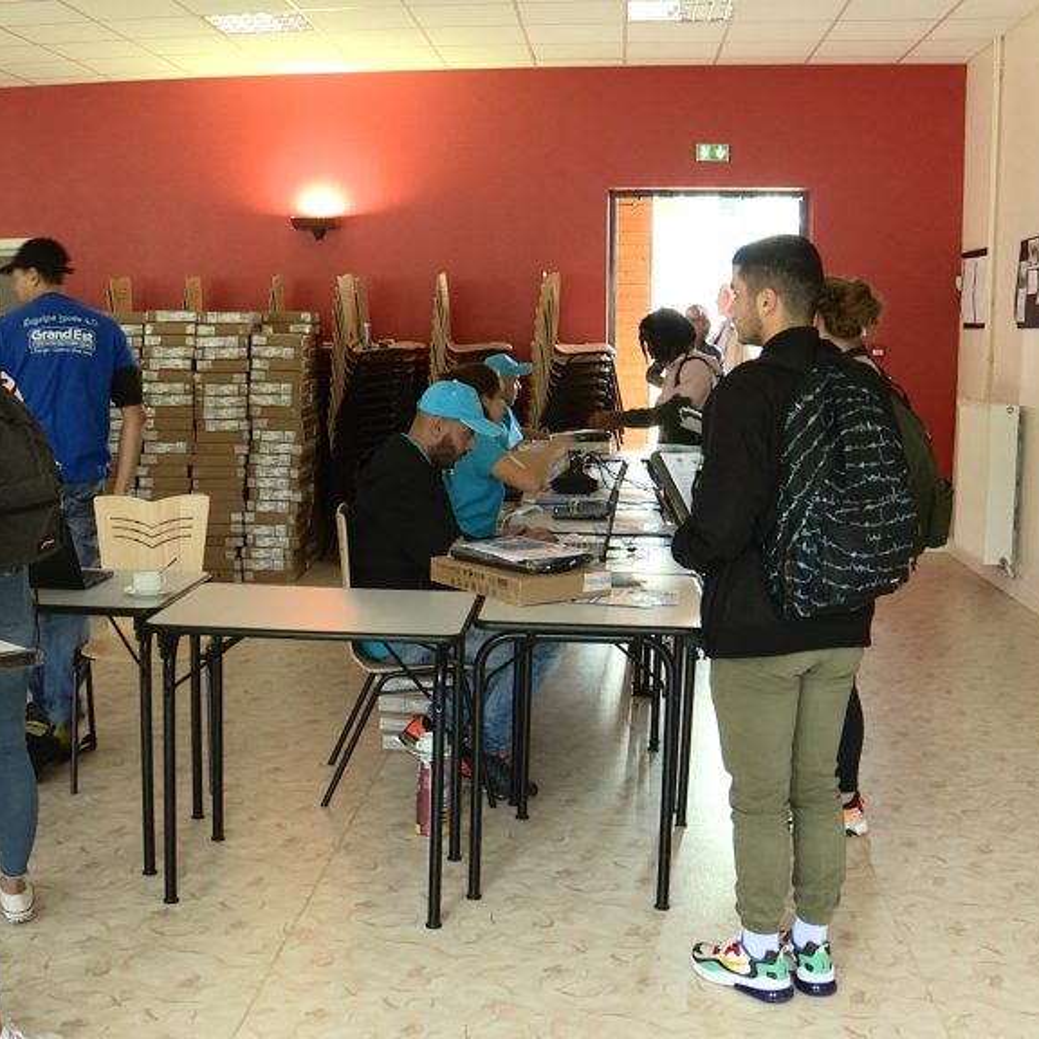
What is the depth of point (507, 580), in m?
3.410
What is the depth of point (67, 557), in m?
3.662
